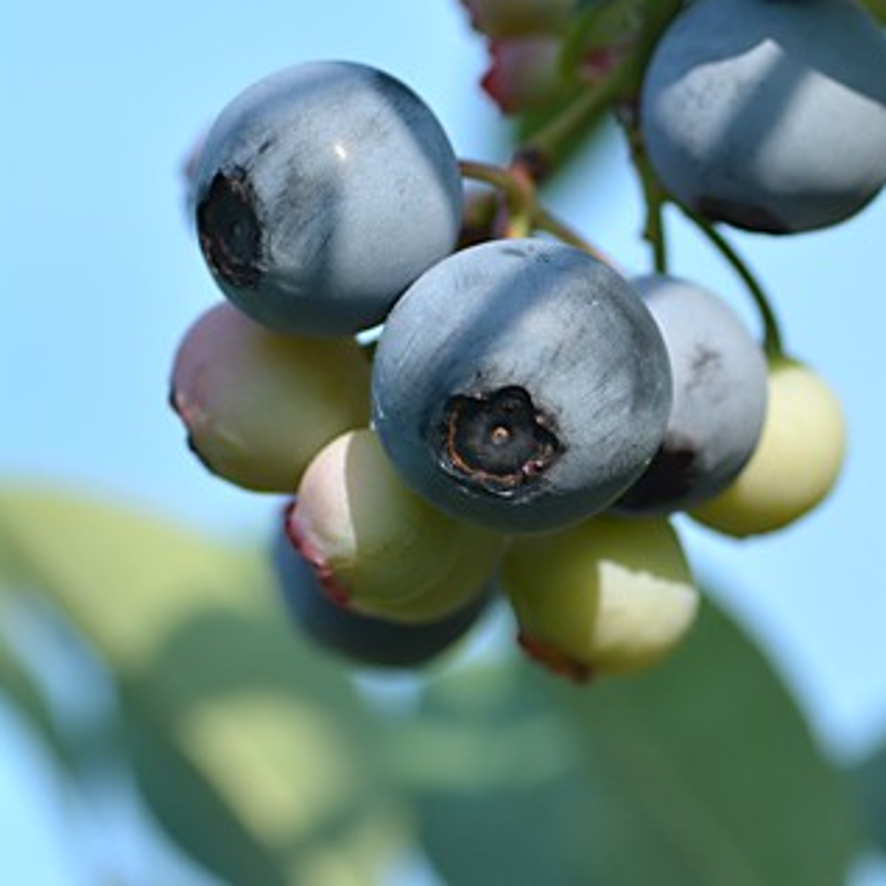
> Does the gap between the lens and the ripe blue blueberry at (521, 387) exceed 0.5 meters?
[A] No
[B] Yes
A
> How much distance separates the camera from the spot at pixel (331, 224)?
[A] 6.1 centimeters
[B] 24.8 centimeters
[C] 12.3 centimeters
B
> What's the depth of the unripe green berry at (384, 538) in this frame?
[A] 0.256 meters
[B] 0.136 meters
A
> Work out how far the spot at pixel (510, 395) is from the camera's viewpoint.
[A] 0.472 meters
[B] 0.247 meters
B
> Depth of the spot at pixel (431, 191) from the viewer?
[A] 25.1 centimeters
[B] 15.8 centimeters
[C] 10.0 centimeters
A
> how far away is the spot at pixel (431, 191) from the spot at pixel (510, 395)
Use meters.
0.013 meters.
